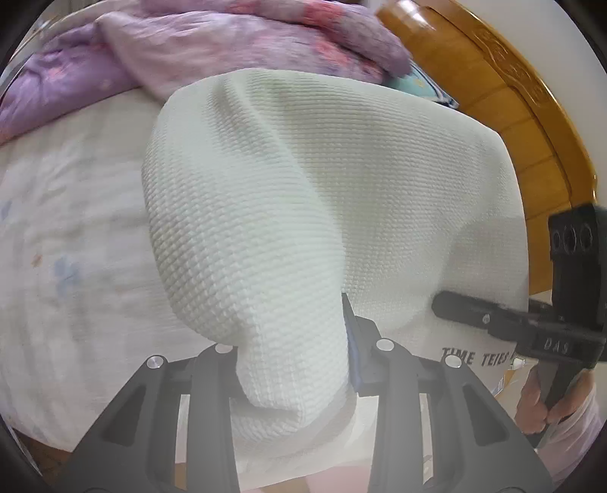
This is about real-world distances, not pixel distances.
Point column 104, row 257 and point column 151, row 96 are 16.0 inches apart.
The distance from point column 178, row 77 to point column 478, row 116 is 43.7 inches.
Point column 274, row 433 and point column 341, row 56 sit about 30.1 inches from each other.
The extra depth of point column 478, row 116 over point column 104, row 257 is 15.6 inches.
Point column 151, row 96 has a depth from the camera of 15.7 inches.
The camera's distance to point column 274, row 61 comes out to 17.4 inches.
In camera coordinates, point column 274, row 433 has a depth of 2.5 inches.
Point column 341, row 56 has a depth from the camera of 20.1 inches.
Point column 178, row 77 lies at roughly 15.4 inches from the camera.
